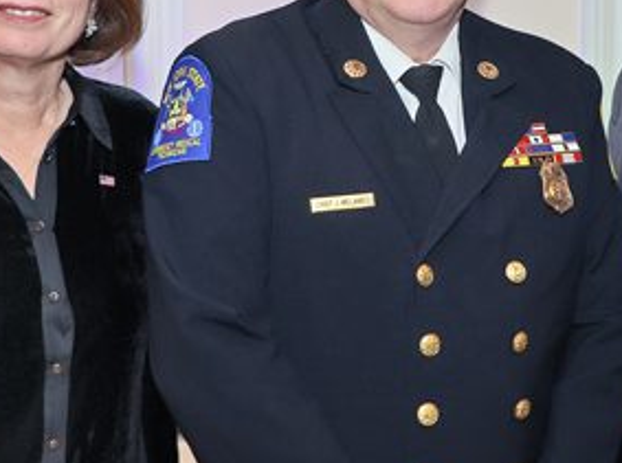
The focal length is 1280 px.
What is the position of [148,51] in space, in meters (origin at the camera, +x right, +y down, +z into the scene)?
(-0.43, -0.48, 3.40)

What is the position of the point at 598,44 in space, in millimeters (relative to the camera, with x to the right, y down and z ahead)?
(796, -517, 3492)

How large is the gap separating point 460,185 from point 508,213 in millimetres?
90

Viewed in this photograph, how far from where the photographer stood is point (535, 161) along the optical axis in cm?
186

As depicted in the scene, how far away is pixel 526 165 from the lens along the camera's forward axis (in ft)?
6.05

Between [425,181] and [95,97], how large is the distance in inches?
21.4

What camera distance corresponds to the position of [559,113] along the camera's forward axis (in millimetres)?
1932

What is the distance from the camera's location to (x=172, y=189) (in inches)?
68.5

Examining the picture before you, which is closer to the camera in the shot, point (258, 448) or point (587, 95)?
point (258, 448)

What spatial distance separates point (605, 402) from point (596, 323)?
12 cm

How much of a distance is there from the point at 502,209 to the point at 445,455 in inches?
13.9

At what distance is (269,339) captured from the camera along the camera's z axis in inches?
67.2

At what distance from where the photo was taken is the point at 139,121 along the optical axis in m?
2.02

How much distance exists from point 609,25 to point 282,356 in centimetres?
209

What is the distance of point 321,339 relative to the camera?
1.75m

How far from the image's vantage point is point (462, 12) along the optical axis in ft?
6.44

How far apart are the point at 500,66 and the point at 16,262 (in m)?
0.76

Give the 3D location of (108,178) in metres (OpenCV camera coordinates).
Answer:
(-0.30, -0.08, 1.91)

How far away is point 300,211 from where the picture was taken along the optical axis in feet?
5.71
